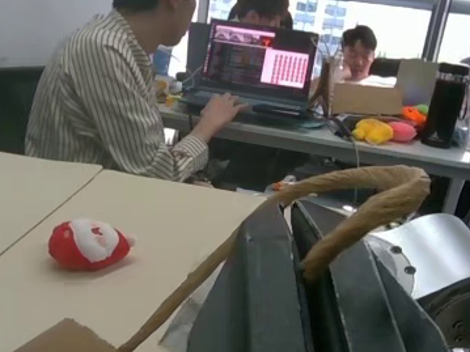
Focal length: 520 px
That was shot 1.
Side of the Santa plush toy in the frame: left.
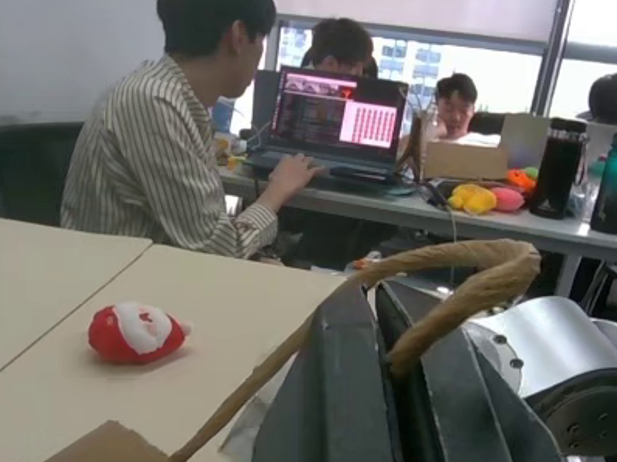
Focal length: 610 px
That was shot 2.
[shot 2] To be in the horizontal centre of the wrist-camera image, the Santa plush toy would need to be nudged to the right.
